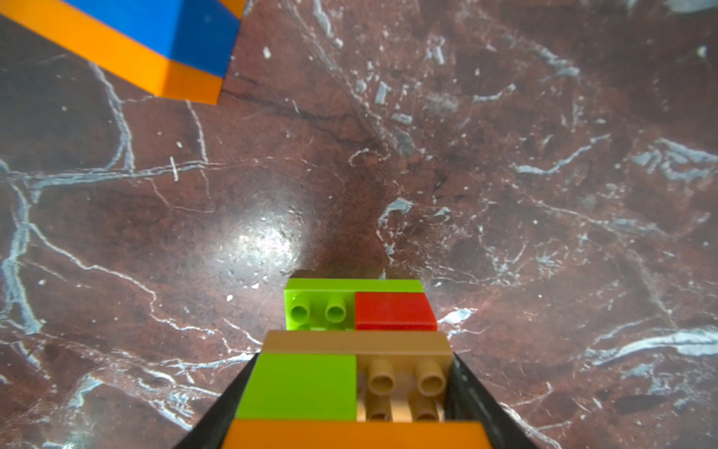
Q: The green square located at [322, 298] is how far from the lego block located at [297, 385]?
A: Around 4.2cm, point to point.
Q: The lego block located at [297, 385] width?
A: 1.7cm
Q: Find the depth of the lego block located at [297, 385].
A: The lego block located at [297, 385] sits about 7.2cm away.
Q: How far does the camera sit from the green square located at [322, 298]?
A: 11.2cm.
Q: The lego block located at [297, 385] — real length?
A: I'd guess 3.2cm.
